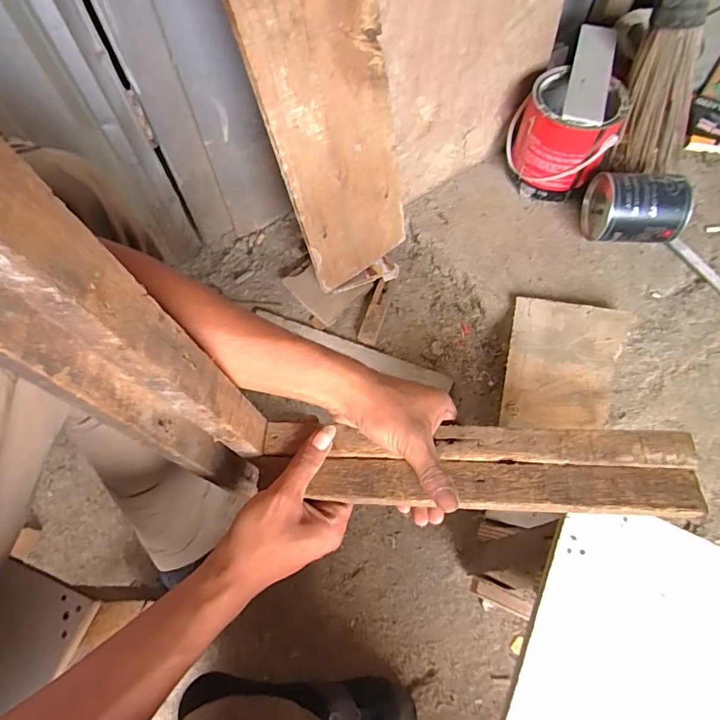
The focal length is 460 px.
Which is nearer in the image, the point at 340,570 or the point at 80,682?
the point at 80,682

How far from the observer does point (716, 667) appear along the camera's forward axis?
0.349 m

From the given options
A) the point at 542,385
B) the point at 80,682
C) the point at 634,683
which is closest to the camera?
the point at 80,682

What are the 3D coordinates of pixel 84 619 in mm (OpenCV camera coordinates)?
(-252, 236, 419)

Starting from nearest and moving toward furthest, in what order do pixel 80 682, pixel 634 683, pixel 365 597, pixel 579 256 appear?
pixel 80 682
pixel 634 683
pixel 365 597
pixel 579 256

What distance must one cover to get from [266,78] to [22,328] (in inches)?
15.63

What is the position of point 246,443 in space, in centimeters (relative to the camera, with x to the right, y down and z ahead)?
(-8.8, 6.5, 35.6)

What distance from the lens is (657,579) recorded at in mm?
374

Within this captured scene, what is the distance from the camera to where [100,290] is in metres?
0.191

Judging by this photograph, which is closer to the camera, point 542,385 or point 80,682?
point 80,682

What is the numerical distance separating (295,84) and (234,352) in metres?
0.374

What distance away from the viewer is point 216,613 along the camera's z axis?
1.013 feet

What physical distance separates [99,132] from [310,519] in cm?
56.8

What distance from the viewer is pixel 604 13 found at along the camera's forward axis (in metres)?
0.881

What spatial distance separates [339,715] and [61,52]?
80.2cm

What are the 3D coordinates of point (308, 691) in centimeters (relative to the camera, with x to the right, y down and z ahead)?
(-5.8, 37.3, 51.7)

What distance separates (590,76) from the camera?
741mm

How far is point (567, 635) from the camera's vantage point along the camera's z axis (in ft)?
1.184

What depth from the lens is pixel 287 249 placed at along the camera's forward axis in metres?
0.855

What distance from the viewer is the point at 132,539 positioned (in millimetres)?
645

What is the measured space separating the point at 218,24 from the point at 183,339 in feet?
1.621

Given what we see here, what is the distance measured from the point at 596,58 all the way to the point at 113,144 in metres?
0.757
